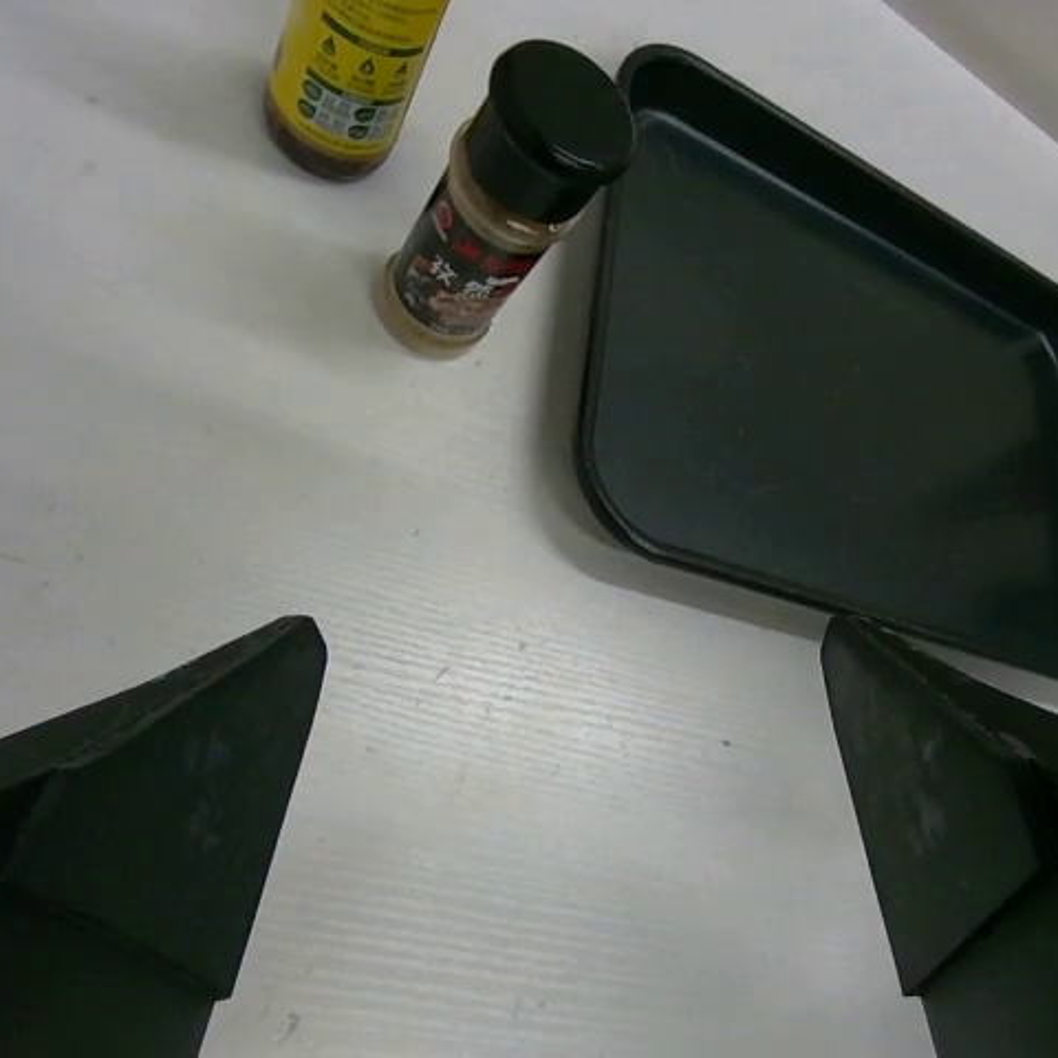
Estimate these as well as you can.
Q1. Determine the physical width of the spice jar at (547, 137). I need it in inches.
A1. 1.4

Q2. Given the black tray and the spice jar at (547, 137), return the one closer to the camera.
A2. spice jar

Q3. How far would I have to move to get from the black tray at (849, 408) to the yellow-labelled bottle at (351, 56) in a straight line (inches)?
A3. 10.0

